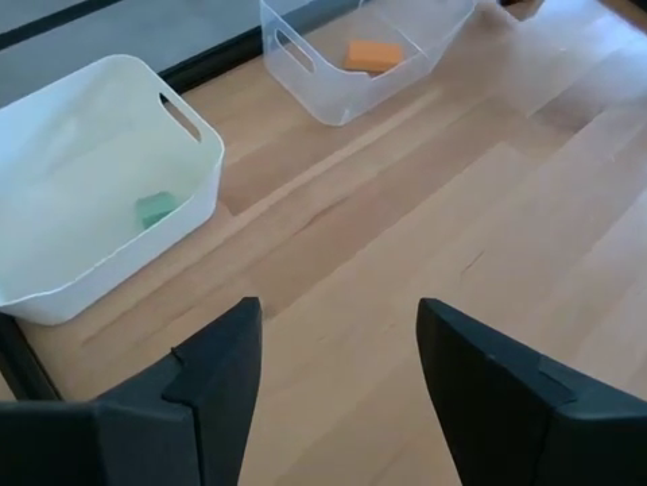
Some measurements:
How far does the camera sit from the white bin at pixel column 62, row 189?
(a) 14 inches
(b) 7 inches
a
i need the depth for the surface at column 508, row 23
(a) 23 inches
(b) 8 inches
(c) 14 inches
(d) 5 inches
a
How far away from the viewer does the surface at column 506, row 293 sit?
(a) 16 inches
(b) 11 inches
a
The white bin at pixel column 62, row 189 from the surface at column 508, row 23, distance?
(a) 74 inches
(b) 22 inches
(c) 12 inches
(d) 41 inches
b
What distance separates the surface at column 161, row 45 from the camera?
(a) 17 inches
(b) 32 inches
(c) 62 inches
c
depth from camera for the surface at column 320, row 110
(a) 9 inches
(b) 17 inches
b
